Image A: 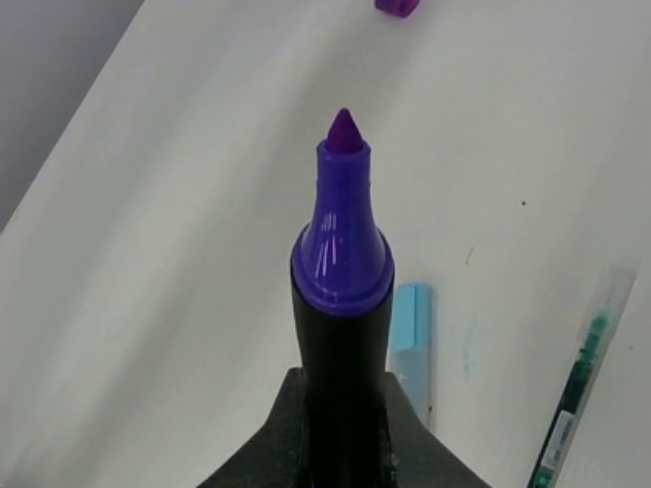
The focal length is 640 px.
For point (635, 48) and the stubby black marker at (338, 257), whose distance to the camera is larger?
Point (635, 48).
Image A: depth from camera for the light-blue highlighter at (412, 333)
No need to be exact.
~37 centimeters.
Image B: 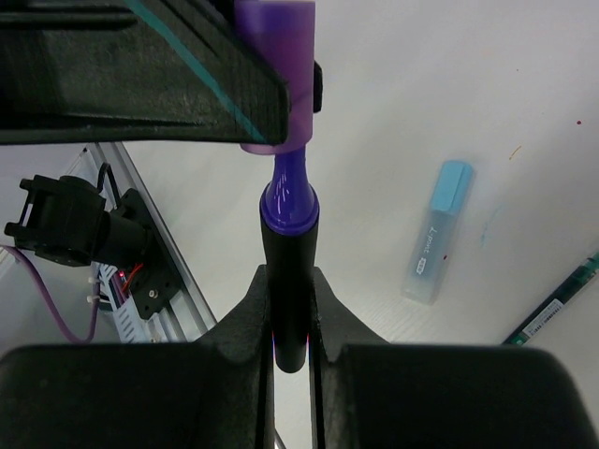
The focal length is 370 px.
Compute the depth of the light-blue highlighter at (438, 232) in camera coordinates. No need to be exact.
~28 centimeters.
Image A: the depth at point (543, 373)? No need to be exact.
~33 centimeters.
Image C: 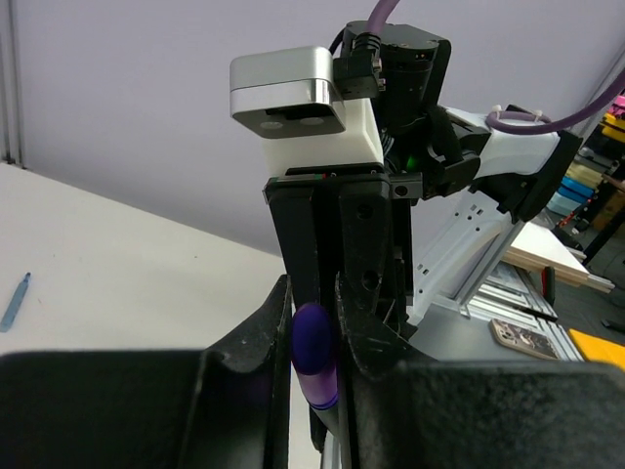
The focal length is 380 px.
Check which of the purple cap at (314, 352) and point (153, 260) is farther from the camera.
Point (153, 260).
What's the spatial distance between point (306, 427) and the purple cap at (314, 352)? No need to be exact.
~45 centimeters.
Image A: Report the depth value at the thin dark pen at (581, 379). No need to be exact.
~32 centimeters.
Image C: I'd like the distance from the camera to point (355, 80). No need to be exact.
~15 centimeters.
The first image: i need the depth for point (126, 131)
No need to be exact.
~66 centimeters.
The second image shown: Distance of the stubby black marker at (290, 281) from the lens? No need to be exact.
~11 centimeters.
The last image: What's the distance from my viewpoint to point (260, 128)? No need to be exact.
~16 centimeters.
